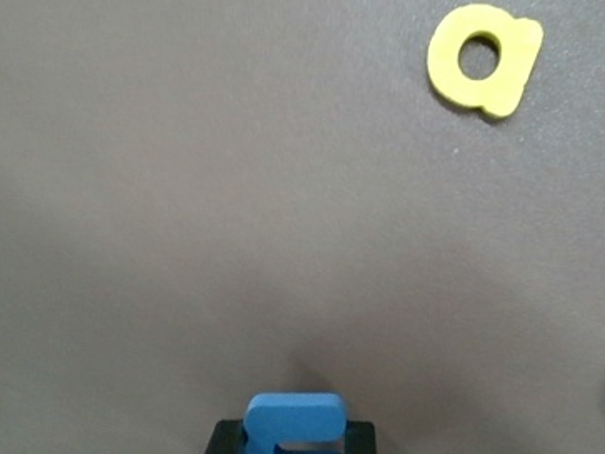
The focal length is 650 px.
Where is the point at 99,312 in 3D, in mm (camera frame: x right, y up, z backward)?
(-55, -23, -179)

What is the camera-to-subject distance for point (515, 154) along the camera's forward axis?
15.6cm

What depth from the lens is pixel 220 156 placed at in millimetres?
170

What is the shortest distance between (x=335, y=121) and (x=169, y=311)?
2.65 inches

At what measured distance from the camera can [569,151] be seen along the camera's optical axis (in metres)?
0.15

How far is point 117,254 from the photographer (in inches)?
6.97

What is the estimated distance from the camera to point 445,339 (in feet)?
0.53

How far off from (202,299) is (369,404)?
5.1 cm

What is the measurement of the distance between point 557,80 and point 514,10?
0.79 inches

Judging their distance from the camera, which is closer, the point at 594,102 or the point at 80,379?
the point at 594,102

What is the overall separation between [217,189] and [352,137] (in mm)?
38

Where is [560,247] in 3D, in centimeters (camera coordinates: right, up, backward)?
(6.3, -0.5, -15.5)

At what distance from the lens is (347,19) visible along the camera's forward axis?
6.36 inches

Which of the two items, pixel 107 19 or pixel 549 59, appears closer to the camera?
pixel 549 59

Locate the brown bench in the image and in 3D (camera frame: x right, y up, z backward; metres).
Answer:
(95, 107), at (-0.055, 0.032, -0.176)

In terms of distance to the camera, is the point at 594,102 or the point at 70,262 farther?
the point at 70,262

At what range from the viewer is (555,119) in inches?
6.05

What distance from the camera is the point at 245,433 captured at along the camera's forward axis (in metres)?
0.16
